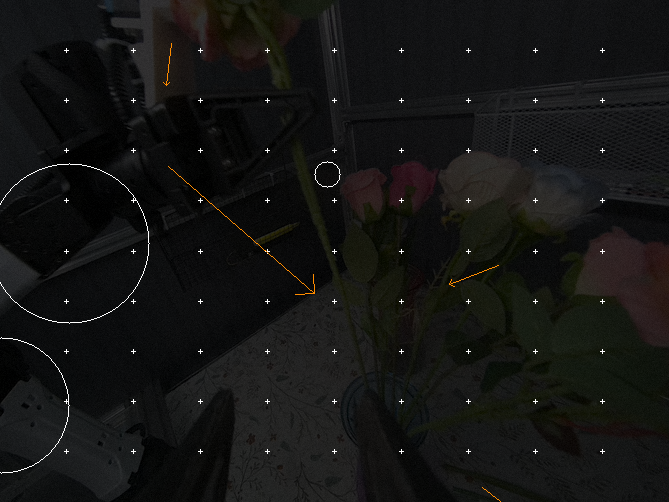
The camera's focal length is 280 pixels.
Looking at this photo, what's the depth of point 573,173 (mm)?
~268 millimetres.

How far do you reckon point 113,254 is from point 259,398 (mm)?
~441 millimetres.

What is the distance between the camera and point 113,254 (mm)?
~554 millimetres.

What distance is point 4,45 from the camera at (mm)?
~374 millimetres.

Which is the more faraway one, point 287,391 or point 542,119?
Point 287,391.

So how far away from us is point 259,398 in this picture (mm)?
~623 millimetres.

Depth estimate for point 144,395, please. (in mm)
~663 millimetres.

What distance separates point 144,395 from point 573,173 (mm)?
~891 millimetres.

